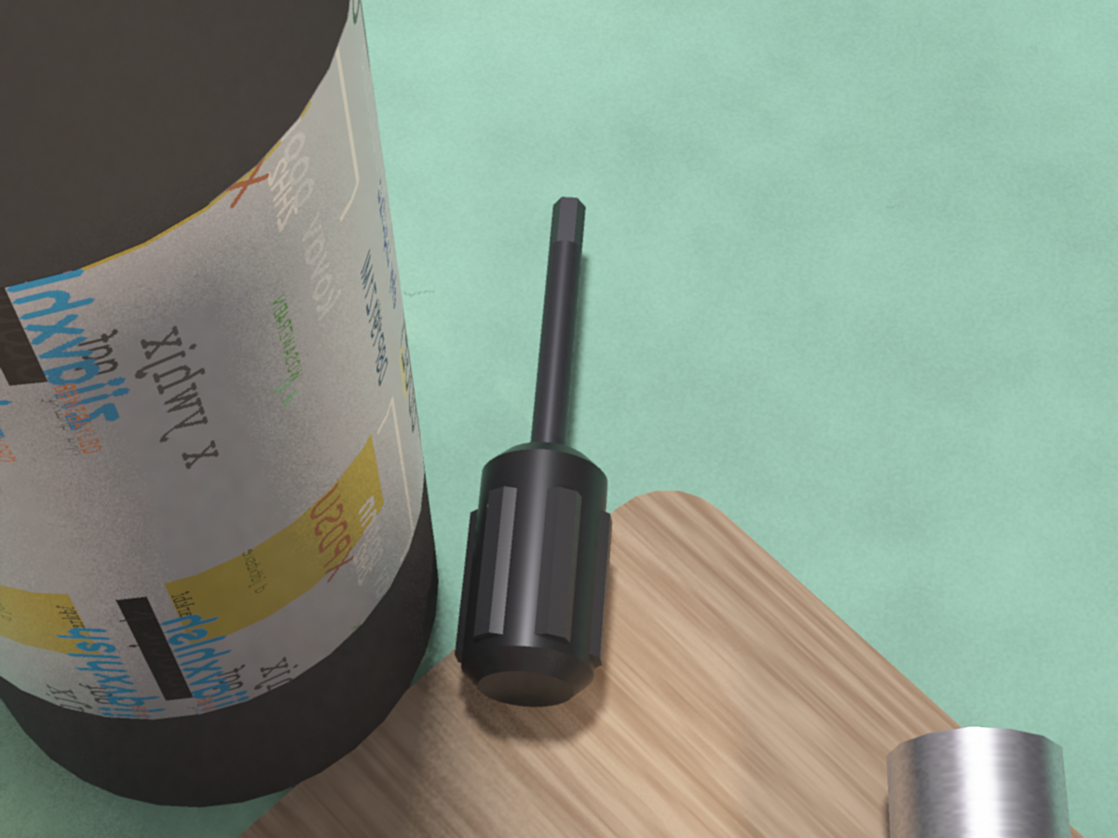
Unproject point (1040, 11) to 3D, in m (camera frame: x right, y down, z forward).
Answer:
(0.096, -0.082, 0.391)

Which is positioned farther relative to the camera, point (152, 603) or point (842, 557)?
point (842, 557)

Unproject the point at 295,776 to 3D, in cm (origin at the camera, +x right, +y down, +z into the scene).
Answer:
(-4.2, 5.6, 30.9)

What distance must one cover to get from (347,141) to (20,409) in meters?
0.043

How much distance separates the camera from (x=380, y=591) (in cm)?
28.2

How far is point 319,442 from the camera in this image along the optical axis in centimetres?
23.4

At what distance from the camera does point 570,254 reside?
1.128ft

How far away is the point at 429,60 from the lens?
0.385 m

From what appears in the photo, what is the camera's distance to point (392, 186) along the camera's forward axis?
0.370m

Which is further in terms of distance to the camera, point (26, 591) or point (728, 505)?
point (728, 505)

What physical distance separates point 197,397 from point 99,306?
0.023 meters

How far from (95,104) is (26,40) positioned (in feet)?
0.035

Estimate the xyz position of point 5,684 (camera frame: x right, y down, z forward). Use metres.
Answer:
(-0.080, 0.038, 0.283)

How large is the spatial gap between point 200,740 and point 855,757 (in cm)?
10.4

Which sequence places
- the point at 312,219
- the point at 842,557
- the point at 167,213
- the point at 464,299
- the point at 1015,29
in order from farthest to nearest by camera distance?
1. the point at 1015,29
2. the point at 464,299
3. the point at 842,557
4. the point at 312,219
5. the point at 167,213

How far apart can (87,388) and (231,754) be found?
0.109 metres

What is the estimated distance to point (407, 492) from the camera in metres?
0.277

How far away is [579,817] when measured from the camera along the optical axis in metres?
0.309

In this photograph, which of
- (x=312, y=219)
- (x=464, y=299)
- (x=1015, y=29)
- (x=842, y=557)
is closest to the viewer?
(x=312, y=219)

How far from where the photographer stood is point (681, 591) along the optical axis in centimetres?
32.8

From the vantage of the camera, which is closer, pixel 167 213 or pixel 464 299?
pixel 167 213

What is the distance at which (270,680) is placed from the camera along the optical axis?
10.80 inches

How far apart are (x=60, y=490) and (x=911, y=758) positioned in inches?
5.49
